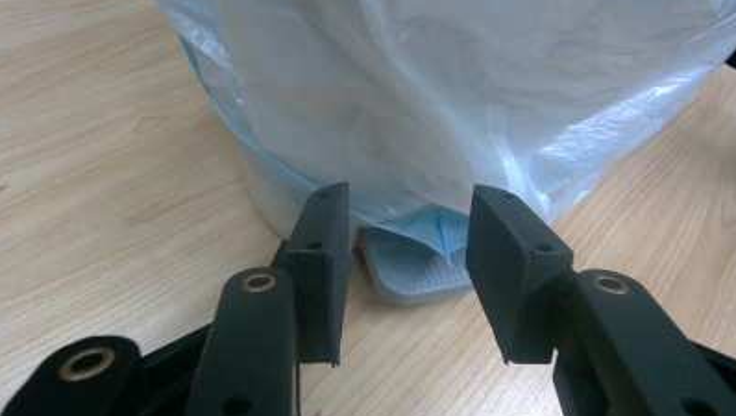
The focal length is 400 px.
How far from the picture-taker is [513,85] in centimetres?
9.9

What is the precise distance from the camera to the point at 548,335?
0.079 m

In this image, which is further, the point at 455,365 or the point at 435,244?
the point at 455,365

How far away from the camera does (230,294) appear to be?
68mm

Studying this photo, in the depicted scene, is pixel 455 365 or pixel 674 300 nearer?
pixel 455 365

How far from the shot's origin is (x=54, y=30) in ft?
0.875

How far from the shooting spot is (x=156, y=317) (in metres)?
0.174

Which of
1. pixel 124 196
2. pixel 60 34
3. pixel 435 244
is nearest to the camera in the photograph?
pixel 435 244

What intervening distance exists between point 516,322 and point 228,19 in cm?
9.6

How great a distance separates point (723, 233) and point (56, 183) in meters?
0.400

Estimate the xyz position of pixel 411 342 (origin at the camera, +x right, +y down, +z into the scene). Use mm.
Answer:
(20, 62, 186)

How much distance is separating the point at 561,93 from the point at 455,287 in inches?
3.70

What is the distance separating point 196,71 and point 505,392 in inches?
7.18

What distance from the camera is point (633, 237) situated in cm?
24.8

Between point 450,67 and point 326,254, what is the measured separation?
0.173 feet

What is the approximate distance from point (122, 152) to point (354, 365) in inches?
6.62

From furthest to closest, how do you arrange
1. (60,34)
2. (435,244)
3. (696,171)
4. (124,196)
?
1. (696,171)
2. (60,34)
3. (124,196)
4. (435,244)

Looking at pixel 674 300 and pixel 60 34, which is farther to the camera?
pixel 60 34

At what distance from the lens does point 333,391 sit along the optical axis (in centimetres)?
16.9

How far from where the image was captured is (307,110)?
0.114 m

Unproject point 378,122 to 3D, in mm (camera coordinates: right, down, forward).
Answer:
(3, -24, 114)

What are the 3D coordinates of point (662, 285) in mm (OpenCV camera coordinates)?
(172, 45, 229)

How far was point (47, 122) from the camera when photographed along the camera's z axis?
8.79 inches
